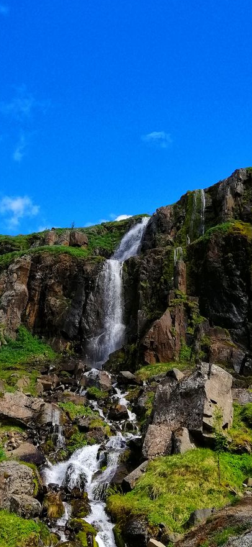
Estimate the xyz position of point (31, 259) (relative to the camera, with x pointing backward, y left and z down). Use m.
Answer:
(-48.12, 10.68, -1.53)

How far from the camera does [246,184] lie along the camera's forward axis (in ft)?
155

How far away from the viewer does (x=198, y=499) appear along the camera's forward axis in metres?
12.9

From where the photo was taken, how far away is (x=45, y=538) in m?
11.9

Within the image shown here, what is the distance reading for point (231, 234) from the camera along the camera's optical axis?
1529 inches

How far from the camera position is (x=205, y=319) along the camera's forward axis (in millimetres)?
35285

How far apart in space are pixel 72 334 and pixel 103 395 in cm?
1519

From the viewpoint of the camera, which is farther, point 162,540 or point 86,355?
point 86,355

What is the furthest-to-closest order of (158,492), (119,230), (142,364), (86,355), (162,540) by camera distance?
1. (119,230)
2. (86,355)
3. (142,364)
4. (158,492)
5. (162,540)

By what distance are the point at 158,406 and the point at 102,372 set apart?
13115 millimetres

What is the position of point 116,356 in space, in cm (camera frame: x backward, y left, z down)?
(-3545, 81, 702)

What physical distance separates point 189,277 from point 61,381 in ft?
53.0

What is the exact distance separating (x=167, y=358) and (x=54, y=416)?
1268 cm

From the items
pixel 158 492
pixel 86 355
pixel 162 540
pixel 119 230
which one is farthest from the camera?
pixel 119 230

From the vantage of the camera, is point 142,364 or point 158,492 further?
point 142,364

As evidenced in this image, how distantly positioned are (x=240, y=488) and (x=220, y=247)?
27532mm

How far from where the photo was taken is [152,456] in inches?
626

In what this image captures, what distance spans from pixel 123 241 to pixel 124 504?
150 feet

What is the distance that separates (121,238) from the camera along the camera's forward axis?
59.1 metres

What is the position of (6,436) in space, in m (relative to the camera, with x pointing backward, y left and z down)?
(-18.43, 5.25, 7.15)

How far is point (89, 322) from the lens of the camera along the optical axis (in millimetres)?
40928

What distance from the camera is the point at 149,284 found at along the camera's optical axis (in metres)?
40.1

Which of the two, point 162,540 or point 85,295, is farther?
point 85,295
